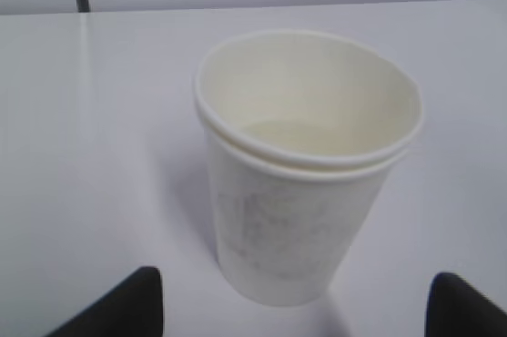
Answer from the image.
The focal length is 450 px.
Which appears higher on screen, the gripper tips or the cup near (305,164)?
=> the cup near (305,164)
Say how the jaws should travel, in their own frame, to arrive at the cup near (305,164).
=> 1 millimetre right; 34 millimetres up; 7 millimetres forward
